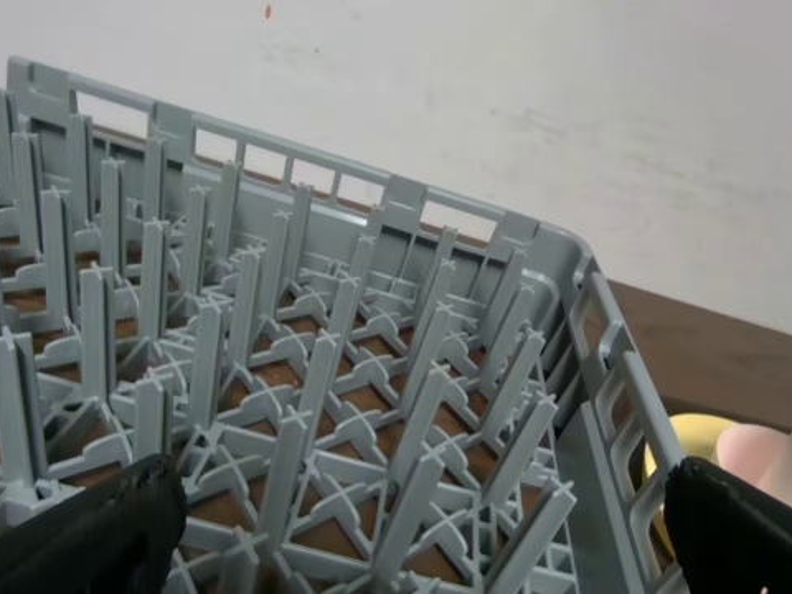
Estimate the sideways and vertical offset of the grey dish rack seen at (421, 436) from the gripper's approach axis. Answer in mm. 2 millimetres to the right, 110 millimetres down
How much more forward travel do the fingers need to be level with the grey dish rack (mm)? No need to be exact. 142 millimetres
